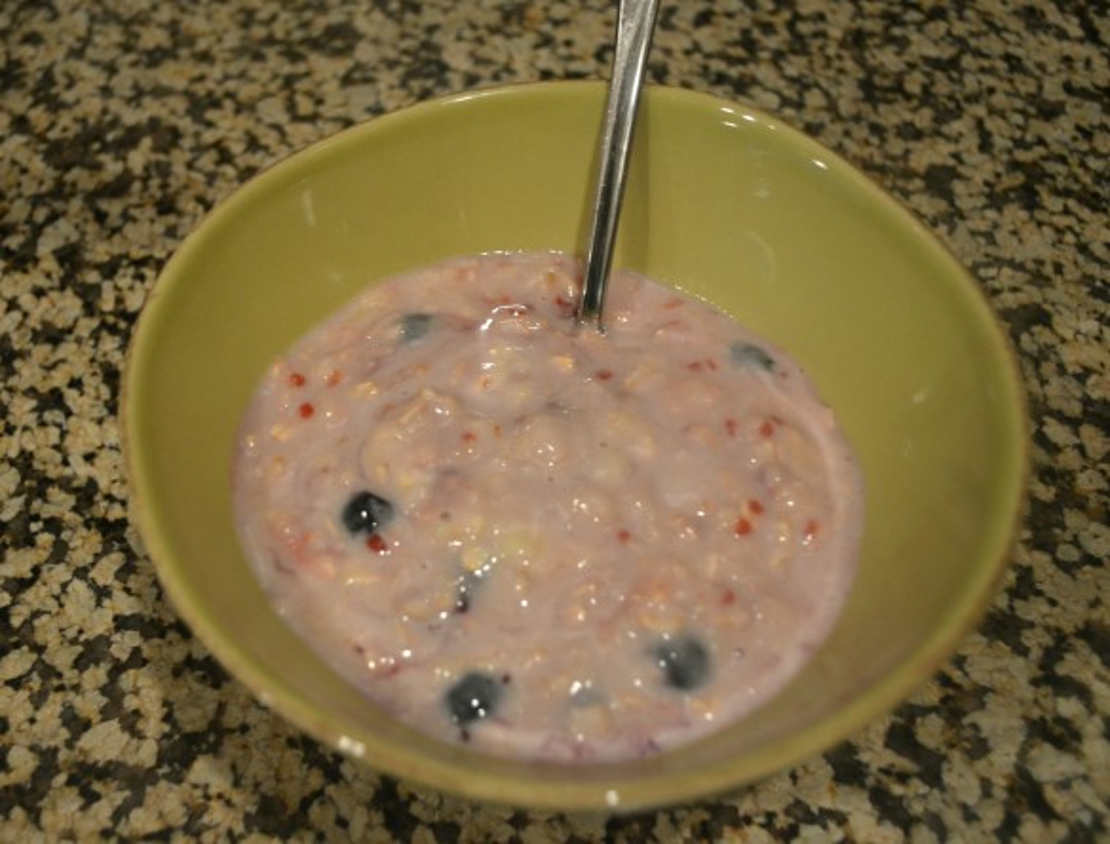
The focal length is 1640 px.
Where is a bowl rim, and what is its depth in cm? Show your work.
Position in the image: (514, 780)
Edges: (126, 453), (1000, 575)
Apparent span = √((1000 - 126)² + (575 - 453)²) = 882 px
Physical span ≈ 13.7 cm
Distance = focal length · physical span / apparent span = 1640 · 13.7 / 882 = 25.5 cm
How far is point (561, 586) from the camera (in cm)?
30.1
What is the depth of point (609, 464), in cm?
31.7
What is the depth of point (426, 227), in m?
0.36
